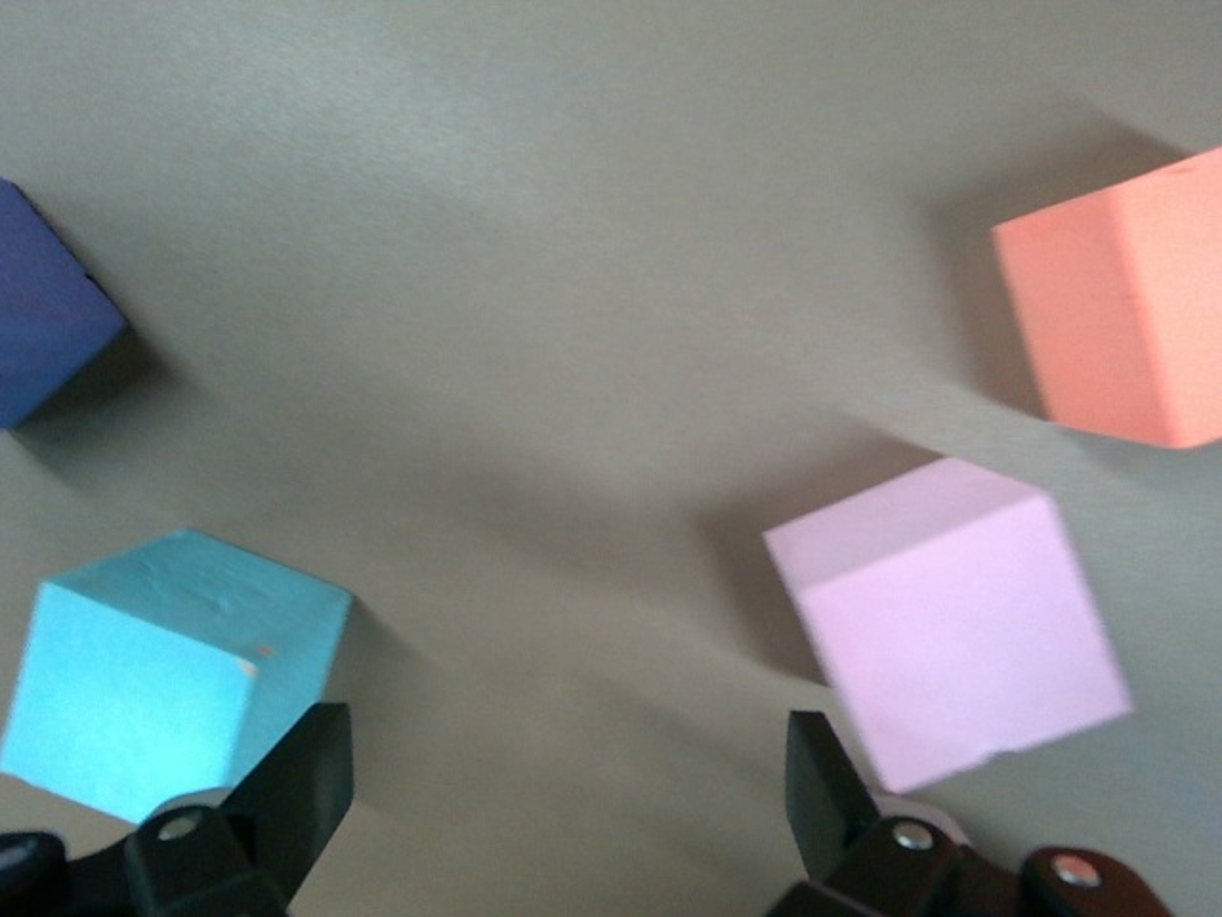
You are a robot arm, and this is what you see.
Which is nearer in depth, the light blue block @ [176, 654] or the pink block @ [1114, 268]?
the pink block
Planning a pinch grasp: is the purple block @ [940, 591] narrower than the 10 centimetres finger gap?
yes
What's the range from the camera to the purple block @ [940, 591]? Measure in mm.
approx. 167 millimetres
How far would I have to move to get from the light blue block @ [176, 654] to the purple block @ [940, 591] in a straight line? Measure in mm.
approx. 191 millimetres
